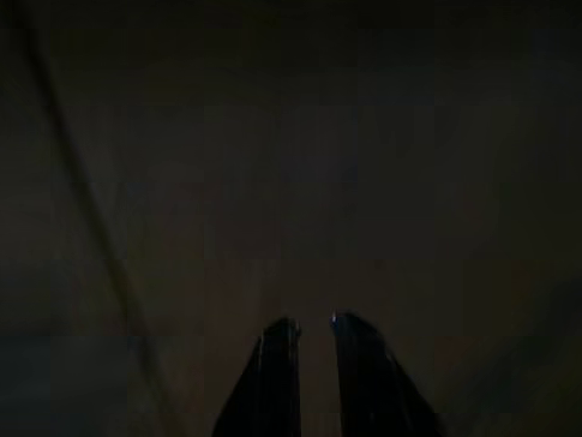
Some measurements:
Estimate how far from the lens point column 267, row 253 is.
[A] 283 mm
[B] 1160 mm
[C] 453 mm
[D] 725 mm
[A]
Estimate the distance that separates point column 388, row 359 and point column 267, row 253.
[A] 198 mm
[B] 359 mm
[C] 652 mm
[A]
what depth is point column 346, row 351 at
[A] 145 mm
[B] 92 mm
[B]
